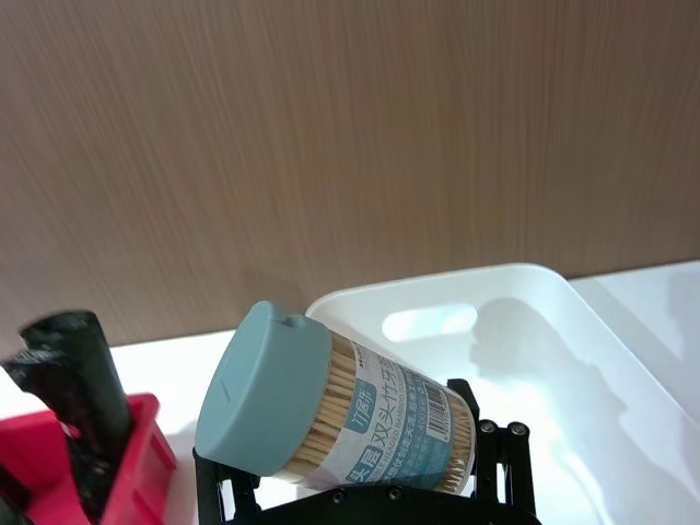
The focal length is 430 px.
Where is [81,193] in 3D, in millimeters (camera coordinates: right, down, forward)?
(-255, -67, 409)

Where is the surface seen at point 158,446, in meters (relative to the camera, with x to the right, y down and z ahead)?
(-0.151, 0.146, 0.339)

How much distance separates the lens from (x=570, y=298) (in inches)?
10.47

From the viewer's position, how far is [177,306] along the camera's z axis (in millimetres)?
489

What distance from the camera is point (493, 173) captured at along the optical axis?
1.324 feet

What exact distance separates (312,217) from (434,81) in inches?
6.57

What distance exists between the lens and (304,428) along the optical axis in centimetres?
10.0

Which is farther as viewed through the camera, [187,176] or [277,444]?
[187,176]

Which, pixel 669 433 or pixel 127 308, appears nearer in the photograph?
pixel 669 433

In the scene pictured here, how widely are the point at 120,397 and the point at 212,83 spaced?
256 mm

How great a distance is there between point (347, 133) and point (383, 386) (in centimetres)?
30.9

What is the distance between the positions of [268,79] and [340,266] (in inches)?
7.78

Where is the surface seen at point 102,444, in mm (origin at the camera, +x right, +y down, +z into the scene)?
(-170, 126, 296)

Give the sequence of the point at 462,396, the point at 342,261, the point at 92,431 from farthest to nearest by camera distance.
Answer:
1. the point at 342,261
2. the point at 92,431
3. the point at 462,396

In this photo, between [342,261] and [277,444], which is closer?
[277,444]

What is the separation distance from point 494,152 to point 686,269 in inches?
10.06

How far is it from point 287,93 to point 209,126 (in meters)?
0.076

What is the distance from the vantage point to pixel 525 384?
35.9 cm

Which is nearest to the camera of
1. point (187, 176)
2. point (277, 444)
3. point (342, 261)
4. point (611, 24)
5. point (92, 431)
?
point (277, 444)

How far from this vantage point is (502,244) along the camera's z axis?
0.448 metres

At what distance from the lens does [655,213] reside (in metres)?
0.427

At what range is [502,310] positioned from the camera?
1.080ft

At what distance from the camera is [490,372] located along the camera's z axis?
37.8 cm
